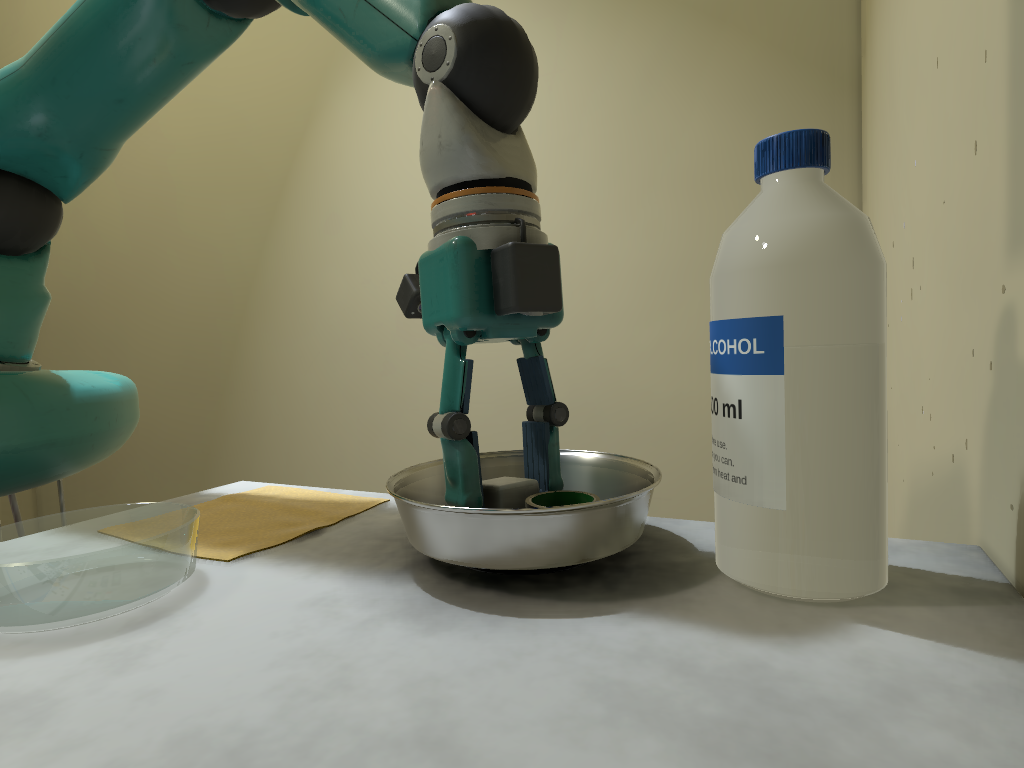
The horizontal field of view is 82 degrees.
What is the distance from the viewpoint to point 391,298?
4.230 feet

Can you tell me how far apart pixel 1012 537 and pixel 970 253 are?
0.500 ft

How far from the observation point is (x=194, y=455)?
1618mm

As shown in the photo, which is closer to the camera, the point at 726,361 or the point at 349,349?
the point at 726,361

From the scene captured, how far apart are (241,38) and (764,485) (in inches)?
65.23

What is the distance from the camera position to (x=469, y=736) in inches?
6.72

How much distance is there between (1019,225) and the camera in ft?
0.81

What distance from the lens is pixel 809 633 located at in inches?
8.74

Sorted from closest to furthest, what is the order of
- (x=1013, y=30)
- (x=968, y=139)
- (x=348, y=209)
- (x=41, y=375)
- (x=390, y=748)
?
(x=390, y=748), (x=1013, y=30), (x=968, y=139), (x=41, y=375), (x=348, y=209)

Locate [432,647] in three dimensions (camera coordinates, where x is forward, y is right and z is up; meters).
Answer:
(0.223, -0.030, -0.099)

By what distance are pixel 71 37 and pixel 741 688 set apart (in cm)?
62.5

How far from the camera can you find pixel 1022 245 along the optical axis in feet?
0.80

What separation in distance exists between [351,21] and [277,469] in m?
1.30

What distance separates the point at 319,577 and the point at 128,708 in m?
0.11

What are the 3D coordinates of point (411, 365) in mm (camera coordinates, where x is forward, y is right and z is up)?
(1278, -217, 40)

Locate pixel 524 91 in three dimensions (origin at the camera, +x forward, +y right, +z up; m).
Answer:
(0.327, 0.007, 0.162)

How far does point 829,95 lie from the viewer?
90.1 centimetres

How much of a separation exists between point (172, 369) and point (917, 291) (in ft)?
5.62

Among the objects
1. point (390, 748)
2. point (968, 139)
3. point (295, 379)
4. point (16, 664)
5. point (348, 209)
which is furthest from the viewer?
point (295, 379)

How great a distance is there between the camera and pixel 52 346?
6.193ft

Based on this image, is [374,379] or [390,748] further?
[374,379]

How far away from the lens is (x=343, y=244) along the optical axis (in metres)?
1.34
